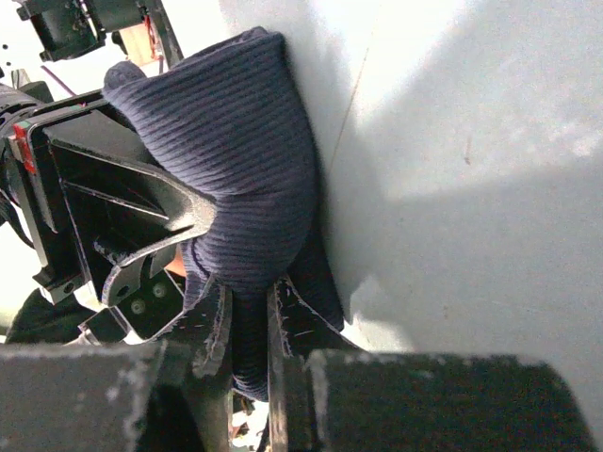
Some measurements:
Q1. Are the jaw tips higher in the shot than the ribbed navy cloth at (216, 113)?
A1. No.

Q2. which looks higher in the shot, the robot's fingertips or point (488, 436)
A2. The robot's fingertips.

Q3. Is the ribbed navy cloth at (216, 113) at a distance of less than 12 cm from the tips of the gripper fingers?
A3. Yes.

